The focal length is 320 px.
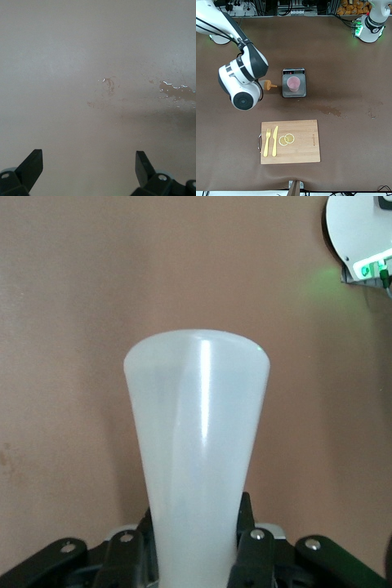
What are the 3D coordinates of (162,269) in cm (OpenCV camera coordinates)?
(-3.9, -14.2, 37.1)

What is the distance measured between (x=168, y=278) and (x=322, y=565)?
34.4cm

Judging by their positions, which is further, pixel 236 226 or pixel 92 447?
pixel 236 226

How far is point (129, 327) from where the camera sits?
34.7 cm

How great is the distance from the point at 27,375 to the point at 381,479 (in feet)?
1.973

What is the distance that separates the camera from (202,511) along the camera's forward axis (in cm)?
11.8

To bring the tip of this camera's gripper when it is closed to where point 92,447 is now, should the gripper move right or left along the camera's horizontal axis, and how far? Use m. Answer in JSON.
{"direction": "left", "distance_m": 0.105}

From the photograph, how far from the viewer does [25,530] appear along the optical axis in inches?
11.46

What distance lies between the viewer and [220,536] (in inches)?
4.70

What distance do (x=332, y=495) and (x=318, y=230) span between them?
1.454ft

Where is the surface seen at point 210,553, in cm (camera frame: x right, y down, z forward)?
(0.6, 6.1, 11.8)

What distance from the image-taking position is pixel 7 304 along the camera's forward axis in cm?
29.5

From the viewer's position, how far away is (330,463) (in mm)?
497

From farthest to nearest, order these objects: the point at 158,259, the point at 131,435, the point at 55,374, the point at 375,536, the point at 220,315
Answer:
the point at 375,536 > the point at 220,315 > the point at 158,259 > the point at 131,435 > the point at 55,374

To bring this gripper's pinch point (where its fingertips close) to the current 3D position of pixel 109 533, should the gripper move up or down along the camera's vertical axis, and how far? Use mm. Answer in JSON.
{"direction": "down", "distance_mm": 78}

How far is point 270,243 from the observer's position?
46.1 centimetres

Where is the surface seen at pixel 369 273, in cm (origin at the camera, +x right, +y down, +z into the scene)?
(32.2, -22.1, 55.9)

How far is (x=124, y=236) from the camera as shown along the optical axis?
1.149 ft

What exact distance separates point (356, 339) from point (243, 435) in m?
0.521

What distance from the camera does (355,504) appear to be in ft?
1.723

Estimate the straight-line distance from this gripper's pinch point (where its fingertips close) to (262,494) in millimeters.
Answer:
285

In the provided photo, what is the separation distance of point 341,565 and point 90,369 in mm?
288

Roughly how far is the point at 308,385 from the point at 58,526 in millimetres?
378

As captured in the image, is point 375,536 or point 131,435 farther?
point 375,536

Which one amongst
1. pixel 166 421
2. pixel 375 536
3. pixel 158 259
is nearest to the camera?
pixel 166 421

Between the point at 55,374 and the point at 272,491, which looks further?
the point at 272,491

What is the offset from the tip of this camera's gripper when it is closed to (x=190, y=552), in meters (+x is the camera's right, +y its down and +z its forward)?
(-0.005, -0.001, -0.046)
